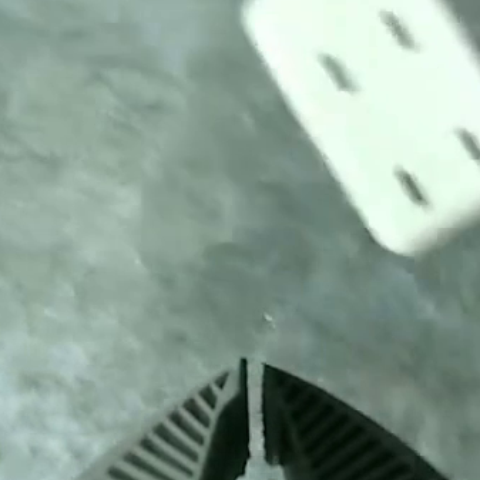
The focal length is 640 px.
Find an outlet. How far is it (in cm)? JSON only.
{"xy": [388, 90], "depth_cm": 10.4}
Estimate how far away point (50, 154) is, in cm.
13.0
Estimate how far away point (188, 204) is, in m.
0.13
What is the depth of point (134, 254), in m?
0.13
